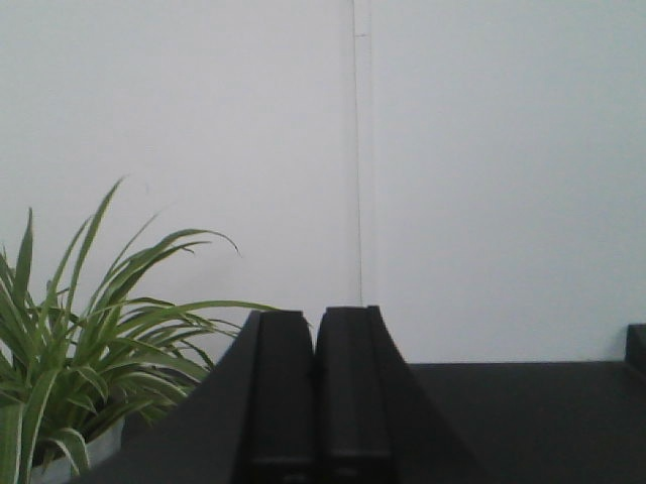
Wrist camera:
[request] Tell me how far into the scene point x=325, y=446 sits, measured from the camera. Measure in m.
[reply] Around 0.077 m.
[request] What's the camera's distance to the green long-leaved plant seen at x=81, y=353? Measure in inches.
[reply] Estimated at 19.6 in.
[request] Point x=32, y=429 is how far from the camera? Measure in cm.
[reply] 38.6 cm from the camera.
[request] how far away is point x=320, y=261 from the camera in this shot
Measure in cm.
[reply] 85.7 cm from the camera.
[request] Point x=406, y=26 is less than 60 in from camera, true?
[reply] Yes
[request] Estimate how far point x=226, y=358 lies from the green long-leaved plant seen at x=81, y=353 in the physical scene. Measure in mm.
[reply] Around 467 mm, point to point.
